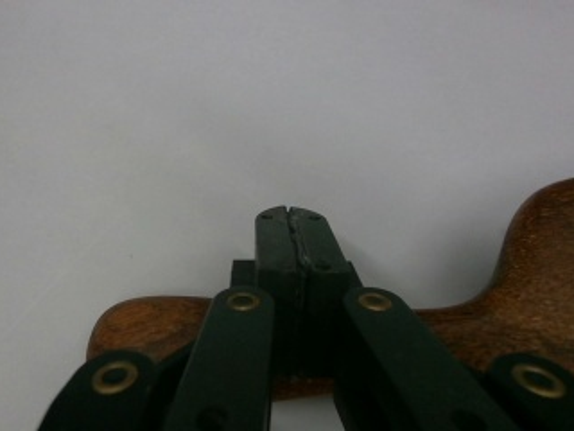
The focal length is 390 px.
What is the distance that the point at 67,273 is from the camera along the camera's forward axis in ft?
0.39

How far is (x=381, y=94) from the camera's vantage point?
0.15m

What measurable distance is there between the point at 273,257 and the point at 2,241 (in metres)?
0.10

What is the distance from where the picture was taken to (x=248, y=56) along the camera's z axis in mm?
154

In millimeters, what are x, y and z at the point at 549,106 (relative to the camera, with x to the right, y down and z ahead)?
(94, -39, 148)

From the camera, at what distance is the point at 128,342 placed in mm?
83

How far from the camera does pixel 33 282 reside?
116 millimetres

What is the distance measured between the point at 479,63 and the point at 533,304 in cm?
10.9

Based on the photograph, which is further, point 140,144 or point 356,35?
point 356,35

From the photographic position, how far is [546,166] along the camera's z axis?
0.14 m

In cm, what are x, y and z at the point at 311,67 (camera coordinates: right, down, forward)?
(0.9, -5.8, 15.3)

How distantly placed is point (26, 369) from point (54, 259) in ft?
0.11

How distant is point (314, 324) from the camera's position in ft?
0.25

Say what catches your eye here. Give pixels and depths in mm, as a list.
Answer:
- handle (160, 327): 84 mm

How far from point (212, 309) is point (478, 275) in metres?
0.09

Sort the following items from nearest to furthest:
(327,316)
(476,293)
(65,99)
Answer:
(327,316) → (476,293) → (65,99)

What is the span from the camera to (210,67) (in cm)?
15.1

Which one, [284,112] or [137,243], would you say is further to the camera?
[284,112]
